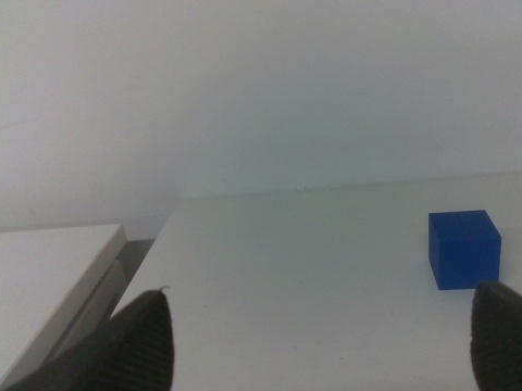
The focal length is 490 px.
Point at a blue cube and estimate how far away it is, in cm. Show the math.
Location: (465, 249)
Edges: (464, 211), (464, 288)
Size in the image = 288 - 211 = 77 px
Real size ≈ 6.7 cm
Distance from the camera = focal length × real size / size in the image = 490 × 6.7 / 77 = 42.6 cm
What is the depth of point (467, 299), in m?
0.410
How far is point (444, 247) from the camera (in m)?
0.400
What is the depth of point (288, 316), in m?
0.413
